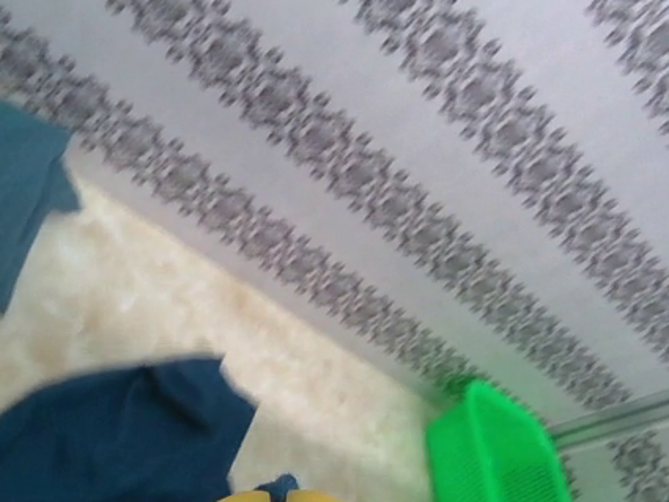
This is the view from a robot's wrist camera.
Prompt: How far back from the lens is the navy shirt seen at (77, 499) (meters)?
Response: 0.432 m.

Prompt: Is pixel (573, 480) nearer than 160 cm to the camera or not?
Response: Yes.

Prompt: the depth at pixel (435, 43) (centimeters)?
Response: 53.1 cm.

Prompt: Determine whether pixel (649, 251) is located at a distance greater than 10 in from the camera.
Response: Yes.

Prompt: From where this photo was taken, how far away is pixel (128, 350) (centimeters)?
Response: 55.0 cm.

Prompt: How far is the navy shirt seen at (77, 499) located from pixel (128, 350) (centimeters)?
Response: 15.1 cm.

